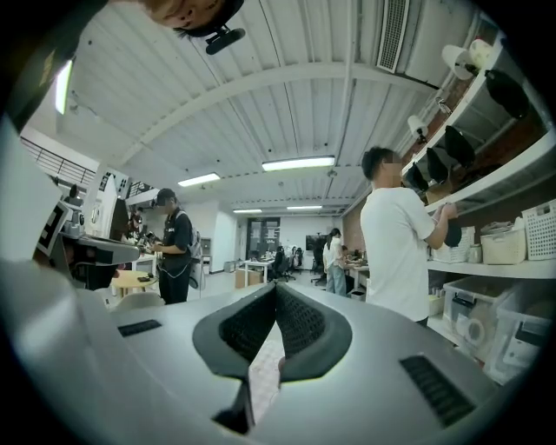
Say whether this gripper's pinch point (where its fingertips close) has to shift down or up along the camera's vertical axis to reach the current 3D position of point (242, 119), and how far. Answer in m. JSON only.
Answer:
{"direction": "up", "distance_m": 1.522}

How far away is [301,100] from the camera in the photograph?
1.269 m

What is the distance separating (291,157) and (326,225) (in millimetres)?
3342

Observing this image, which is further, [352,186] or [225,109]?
[352,186]

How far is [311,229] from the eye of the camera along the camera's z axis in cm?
504.3

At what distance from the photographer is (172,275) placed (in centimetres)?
101.2

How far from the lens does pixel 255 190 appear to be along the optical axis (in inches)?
163.32

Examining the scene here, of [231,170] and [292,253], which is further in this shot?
[292,253]

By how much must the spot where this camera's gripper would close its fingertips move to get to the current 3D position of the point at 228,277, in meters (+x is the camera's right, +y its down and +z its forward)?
(-1.630, 1.862, 3.994)

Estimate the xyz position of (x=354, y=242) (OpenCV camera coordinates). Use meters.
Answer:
(2.544, 0.691, 3.960)

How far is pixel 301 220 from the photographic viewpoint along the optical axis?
5171 mm

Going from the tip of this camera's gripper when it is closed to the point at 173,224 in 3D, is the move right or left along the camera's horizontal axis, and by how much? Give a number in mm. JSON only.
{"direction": "left", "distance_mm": 1022}

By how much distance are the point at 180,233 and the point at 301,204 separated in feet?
13.351

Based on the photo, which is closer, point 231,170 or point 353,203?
point 231,170

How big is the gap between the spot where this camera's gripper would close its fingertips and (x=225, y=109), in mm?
2156

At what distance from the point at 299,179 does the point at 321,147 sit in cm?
127.3

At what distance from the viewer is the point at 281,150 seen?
225.7 cm

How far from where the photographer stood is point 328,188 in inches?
143.97

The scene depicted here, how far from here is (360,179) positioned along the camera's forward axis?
2948 mm

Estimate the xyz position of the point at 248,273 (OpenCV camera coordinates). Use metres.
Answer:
(-0.690, 1.270, 3.033)

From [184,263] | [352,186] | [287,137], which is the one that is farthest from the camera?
[352,186]

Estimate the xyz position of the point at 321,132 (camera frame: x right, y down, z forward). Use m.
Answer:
(0.694, -1.380, 1.756)

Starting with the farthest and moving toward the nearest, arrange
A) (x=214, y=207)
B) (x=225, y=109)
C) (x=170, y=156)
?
(x=214, y=207) > (x=170, y=156) > (x=225, y=109)

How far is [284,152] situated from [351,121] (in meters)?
1.251

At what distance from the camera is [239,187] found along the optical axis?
371.1 cm

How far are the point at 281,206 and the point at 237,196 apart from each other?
1649 millimetres

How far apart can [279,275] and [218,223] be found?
3.065 meters
